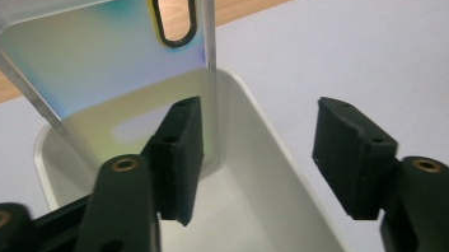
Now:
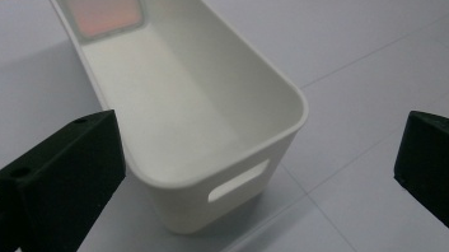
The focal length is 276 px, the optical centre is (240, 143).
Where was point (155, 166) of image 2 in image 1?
out of view
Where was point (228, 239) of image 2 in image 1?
out of view
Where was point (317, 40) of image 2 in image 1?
out of view
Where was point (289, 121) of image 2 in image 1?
out of view
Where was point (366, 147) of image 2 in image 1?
out of view
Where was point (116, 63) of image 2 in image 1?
out of view
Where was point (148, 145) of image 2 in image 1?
out of view
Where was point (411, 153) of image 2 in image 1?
on the gripper
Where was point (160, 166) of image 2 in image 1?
out of view
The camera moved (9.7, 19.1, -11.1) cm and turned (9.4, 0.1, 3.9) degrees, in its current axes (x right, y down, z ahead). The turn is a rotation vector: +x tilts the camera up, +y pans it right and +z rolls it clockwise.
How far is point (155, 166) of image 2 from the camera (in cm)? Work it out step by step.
Same point in image 1: out of view, so can't triangulate
Estimated depth ~ 22.1 cm
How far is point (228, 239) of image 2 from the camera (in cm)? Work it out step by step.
Same point in image 1: out of view, so can't triangulate
Estimated depth ~ 19.5 cm
